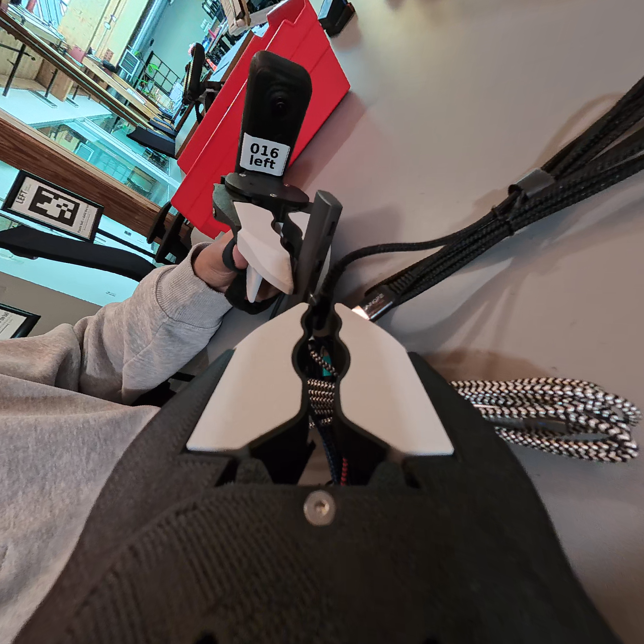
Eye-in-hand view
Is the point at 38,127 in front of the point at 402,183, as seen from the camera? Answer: No
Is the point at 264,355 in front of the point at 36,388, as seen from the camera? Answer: Yes
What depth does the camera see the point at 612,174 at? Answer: 11.8 centimetres
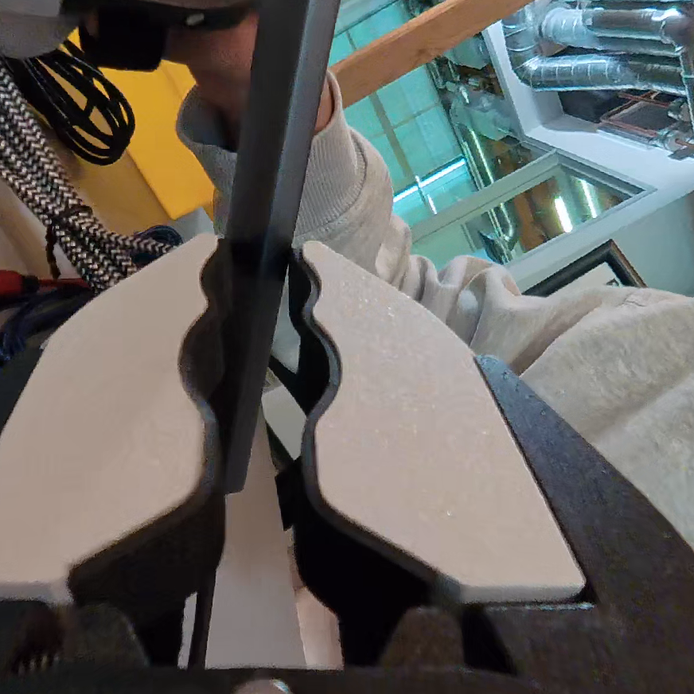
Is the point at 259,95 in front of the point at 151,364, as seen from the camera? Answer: No
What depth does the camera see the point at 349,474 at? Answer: 7.7 centimetres
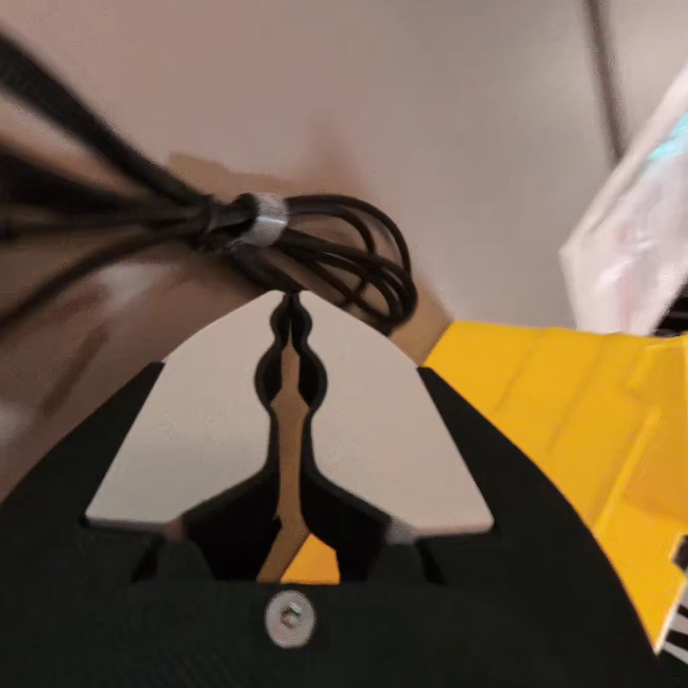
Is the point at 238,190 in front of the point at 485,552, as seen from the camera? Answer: No
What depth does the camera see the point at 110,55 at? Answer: 11.1 centimetres
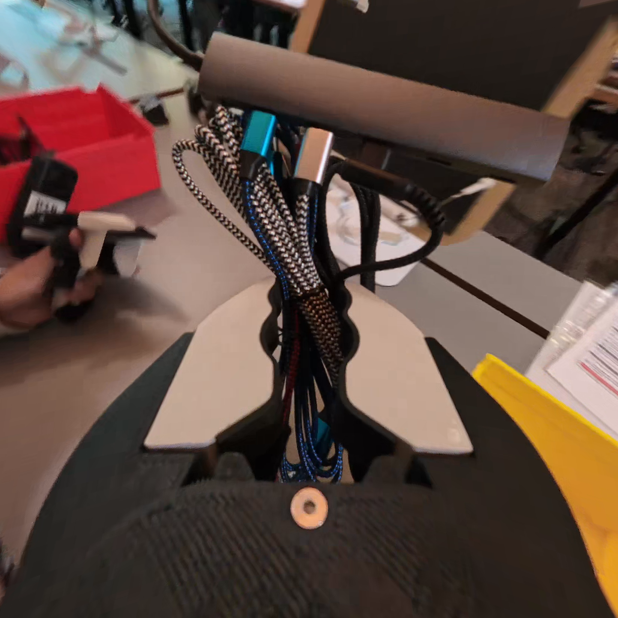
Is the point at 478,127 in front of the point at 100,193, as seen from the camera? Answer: Yes
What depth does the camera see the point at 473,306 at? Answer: 47.2 centimetres
